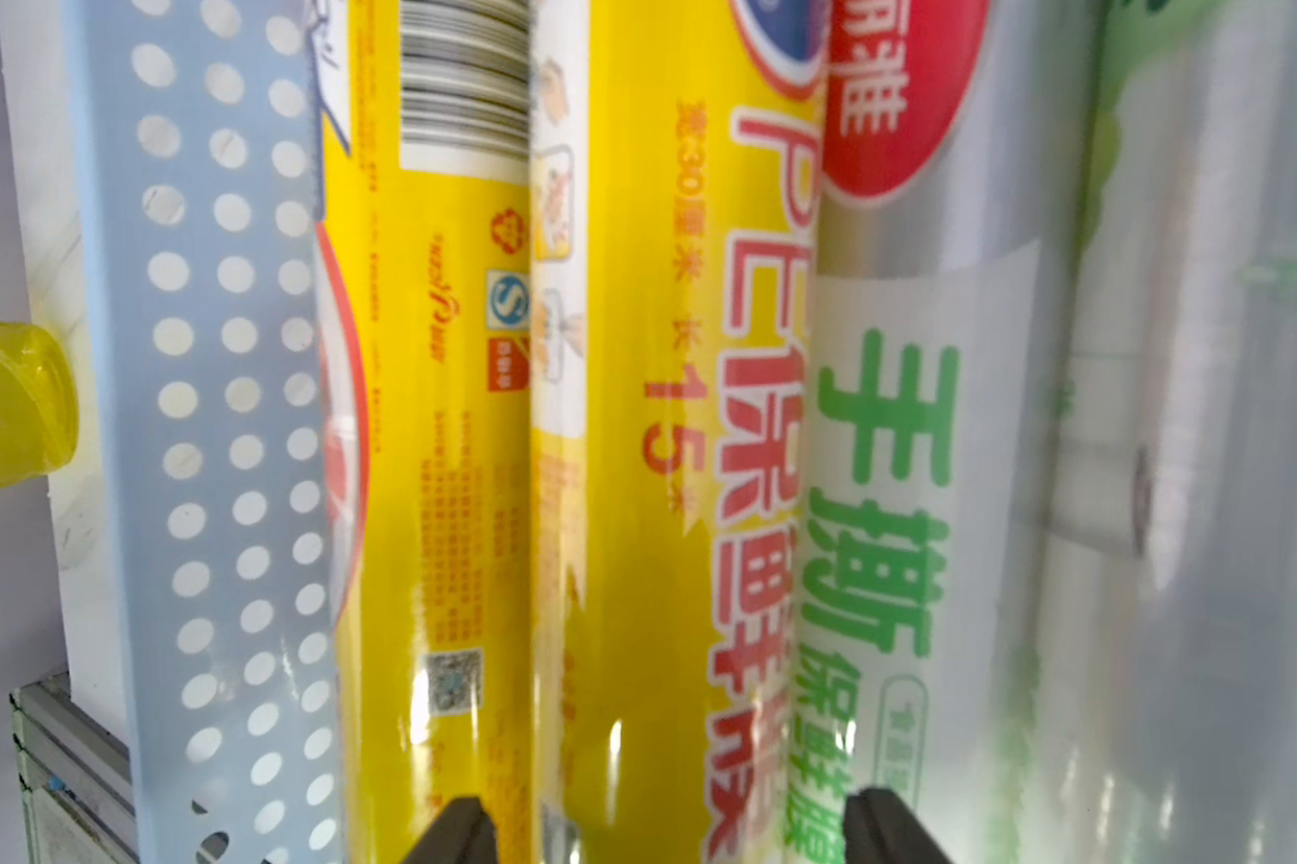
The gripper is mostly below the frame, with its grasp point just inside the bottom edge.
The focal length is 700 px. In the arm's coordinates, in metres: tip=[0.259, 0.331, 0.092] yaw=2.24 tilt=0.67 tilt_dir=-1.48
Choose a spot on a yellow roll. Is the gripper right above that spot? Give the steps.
Yellow roll: at (650, 469)
Where the gripper would land: (681, 820)
Offset right in the image ≈ -0.005 m
Offset up in the image ≈ 0.046 m
Image right, in the arm's axes = (cos(yaw), sin(yaw)) = (cos(2.24), sin(2.24)) = (-0.620, 0.784)
Image up, in the arm's axes = (-sin(yaw), cos(yaw)) = (-0.784, -0.620)
Move = offset right × image right + offset up × image up = -0.005 × (-0.620, 0.784) + 0.046 × (-0.784, -0.620) = (-0.033, -0.032) m
Goal = tip + move = (0.259, 0.331) + (-0.033, -0.032) = (0.226, 0.299) m
Distance to move = √((-0.033)² + (-0.032)²) = 0.046 m
Lined up (within 0.02 m)? 0.046 ≥ 0.02, so no
